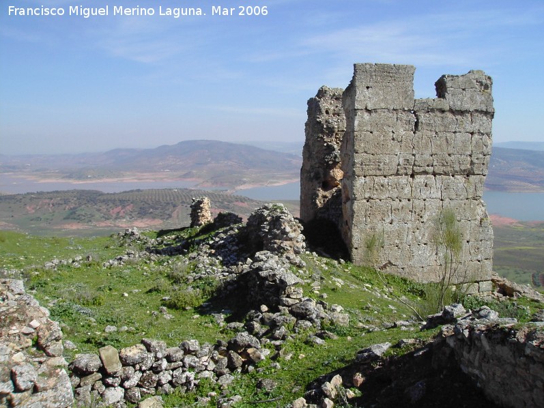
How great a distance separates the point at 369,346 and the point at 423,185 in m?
7.42

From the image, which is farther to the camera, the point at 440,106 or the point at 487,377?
the point at 440,106

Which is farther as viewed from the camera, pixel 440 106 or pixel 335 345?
pixel 440 106

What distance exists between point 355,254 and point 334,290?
2.55 metres

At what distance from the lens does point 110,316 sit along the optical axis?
9333 mm

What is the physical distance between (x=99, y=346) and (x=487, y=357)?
6210mm

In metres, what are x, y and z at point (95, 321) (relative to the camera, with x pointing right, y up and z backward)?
(-3.59, -2.39, -9.00)

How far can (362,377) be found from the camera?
20.1 feet

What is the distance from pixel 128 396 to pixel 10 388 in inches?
79.2

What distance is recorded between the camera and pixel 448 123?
1332 centimetres

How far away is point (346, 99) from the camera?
13775mm

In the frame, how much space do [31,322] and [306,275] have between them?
7148 mm

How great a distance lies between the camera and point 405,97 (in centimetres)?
1306

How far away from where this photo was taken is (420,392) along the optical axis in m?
5.27

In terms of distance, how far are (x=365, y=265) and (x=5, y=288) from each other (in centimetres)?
955

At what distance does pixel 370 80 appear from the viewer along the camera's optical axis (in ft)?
42.2

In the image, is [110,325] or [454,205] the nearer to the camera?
[110,325]

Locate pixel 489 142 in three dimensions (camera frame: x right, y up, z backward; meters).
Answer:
(6.72, 1.89, -13.70)

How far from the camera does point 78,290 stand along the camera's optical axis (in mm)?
11426

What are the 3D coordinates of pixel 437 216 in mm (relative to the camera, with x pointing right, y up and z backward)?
(5092, -388, -13621)

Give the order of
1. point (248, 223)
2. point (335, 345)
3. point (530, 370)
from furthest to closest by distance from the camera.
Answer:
point (248, 223)
point (335, 345)
point (530, 370)

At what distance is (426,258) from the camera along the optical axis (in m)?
13.7

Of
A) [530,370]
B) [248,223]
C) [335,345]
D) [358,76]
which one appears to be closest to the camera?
[530,370]
